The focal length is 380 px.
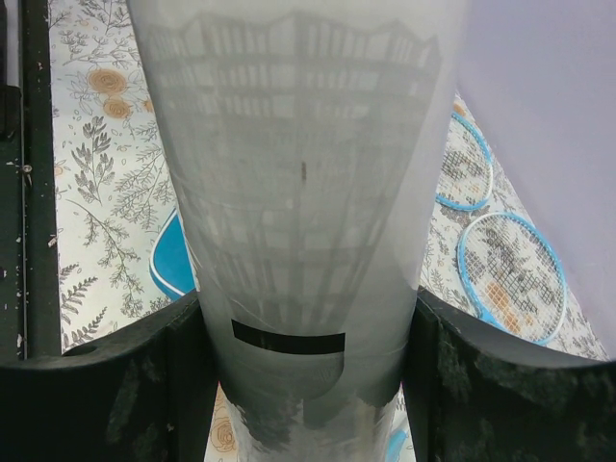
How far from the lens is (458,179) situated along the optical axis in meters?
0.624

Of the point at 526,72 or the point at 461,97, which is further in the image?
the point at 461,97

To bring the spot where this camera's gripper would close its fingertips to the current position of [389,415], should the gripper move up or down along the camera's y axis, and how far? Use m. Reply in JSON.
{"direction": "down", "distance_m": 0.038}

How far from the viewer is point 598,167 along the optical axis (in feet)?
1.893

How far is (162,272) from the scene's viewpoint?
1.103 ft

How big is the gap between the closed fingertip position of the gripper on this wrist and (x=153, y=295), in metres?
0.244

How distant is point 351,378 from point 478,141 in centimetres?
72.3

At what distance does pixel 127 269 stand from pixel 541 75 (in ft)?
2.305

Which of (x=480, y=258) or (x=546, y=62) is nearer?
(x=480, y=258)

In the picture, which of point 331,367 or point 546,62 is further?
point 546,62

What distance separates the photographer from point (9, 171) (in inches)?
13.38

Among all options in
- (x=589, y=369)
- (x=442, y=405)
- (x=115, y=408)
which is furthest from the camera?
(x=442, y=405)

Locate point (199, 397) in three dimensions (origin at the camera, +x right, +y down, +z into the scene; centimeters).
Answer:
(-3.2, 4.6, 10.6)

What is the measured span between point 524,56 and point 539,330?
0.473 metres

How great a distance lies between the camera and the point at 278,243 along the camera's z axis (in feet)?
0.237

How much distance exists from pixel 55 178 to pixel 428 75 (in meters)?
0.394

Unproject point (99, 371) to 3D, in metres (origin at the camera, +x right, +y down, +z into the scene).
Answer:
(-0.034, 0.022, 0.059)

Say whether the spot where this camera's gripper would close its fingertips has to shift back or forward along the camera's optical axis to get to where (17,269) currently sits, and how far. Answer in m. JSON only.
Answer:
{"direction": "forward", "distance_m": 0.159}

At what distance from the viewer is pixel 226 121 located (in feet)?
0.205

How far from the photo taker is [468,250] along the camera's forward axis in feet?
1.811

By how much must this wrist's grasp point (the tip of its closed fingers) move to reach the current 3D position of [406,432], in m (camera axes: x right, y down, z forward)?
(0.097, 0.179, 0.226)

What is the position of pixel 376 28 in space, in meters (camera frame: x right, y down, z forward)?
(0.010, -0.031, 0.057)

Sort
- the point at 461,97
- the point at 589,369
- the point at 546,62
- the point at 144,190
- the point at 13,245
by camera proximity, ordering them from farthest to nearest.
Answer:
the point at 461,97, the point at 546,62, the point at 144,190, the point at 13,245, the point at 589,369

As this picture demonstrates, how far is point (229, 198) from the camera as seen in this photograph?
7.0cm

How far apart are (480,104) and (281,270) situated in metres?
0.796

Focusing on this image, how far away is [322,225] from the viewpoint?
0.071 metres

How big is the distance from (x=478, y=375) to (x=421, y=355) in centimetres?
3.6
